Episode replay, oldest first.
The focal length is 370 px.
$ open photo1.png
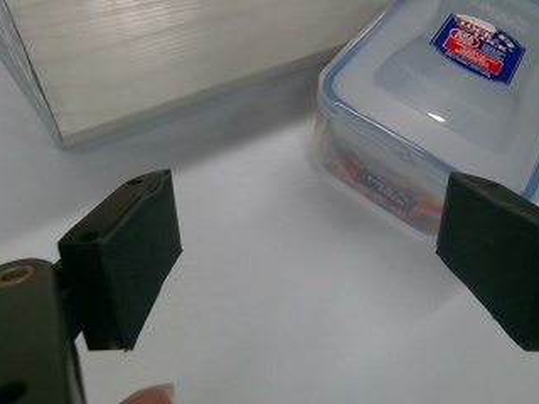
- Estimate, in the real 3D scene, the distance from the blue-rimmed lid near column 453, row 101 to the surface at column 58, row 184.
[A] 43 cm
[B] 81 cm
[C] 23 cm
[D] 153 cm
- [C]
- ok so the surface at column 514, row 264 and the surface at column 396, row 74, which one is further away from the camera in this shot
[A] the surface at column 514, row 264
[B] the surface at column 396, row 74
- [B]
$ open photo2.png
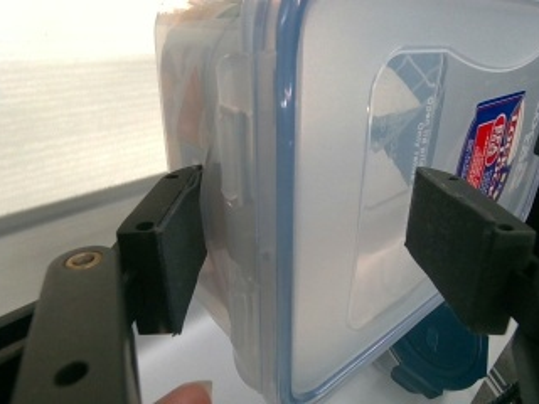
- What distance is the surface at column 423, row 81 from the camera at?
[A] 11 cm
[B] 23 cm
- [A]
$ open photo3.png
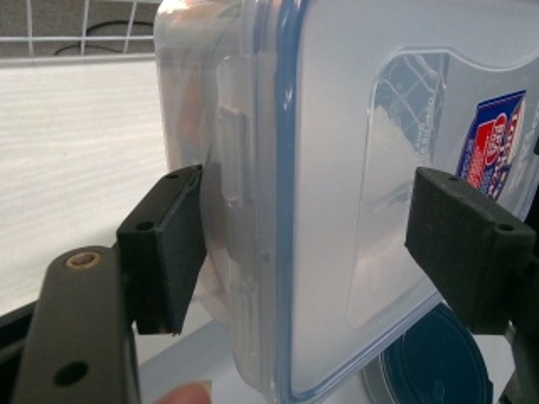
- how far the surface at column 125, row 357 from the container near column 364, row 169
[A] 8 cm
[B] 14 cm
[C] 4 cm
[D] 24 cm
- [A]
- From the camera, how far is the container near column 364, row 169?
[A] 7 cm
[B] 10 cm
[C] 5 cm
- [B]
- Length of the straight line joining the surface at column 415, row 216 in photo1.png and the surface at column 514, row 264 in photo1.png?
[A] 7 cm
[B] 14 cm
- [B]
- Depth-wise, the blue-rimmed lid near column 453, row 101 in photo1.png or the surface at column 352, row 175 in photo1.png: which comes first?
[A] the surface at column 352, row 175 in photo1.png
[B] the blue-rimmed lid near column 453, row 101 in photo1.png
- [B]
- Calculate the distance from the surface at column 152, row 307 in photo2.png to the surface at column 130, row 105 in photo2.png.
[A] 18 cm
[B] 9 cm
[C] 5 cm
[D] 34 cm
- [D]
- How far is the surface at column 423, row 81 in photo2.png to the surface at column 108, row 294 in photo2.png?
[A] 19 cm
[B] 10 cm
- [B]
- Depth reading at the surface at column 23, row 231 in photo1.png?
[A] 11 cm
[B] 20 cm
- [B]
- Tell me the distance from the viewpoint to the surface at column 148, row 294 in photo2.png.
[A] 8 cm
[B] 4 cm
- [A]
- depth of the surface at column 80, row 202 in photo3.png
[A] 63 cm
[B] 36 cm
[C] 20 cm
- [B]
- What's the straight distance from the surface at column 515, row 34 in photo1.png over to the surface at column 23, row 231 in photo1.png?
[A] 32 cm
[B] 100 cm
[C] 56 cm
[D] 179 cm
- [A]
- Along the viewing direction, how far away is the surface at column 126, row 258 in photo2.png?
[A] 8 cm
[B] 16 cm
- [A]
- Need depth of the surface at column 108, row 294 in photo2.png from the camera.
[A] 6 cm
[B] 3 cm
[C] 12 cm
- [A]
